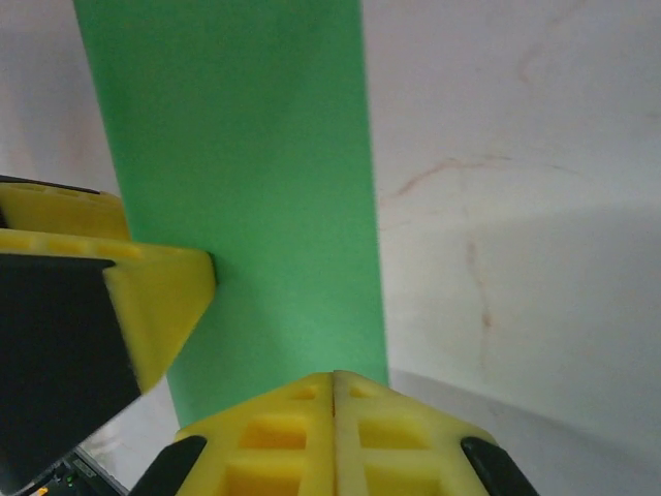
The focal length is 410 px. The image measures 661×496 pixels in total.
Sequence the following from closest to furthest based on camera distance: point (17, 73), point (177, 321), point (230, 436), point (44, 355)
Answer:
point (230, 436) → point (44, 355) → point (177, 321) → point (17, 73)

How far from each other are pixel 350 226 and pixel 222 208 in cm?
5.2

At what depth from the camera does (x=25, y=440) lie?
89mm

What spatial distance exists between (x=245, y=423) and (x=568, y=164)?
0.235 feet

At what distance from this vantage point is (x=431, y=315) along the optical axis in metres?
0.097

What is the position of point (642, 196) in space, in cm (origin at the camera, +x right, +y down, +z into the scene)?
(5.1, -0.8, 6.5)

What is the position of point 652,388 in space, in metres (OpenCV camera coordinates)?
(0.058, 0.025, 0.072)

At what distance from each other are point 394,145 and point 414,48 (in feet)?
0.065

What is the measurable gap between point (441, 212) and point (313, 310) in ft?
0.172

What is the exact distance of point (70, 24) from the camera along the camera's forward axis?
0.164m

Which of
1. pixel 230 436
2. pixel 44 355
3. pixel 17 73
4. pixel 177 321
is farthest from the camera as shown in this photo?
pixel 17 73

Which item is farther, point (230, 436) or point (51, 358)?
point (51, 358)

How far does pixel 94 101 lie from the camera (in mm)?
171

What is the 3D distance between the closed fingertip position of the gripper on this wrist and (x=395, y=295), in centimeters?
2.8

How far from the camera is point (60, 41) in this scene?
0.573 feet

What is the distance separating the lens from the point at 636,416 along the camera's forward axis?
2.96 inches

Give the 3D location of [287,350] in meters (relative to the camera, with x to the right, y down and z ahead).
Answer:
(-0.014, 0.034, 0.136)

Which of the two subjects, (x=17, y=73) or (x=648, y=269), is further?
(x=17, y=73)

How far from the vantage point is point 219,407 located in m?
0.176

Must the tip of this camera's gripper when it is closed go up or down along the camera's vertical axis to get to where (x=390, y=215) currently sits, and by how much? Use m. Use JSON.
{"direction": "up", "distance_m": 0.041}

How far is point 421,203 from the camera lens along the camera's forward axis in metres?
0.090

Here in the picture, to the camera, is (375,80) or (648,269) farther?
(375,80)

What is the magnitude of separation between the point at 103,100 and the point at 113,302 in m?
0.111

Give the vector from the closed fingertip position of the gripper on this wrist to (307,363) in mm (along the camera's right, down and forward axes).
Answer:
(-8, 4, 38)

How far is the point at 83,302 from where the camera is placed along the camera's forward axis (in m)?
0.089

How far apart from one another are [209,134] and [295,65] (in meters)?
0.042

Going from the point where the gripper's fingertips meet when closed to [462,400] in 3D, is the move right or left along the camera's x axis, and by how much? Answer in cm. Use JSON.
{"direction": "right", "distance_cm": 3.1}
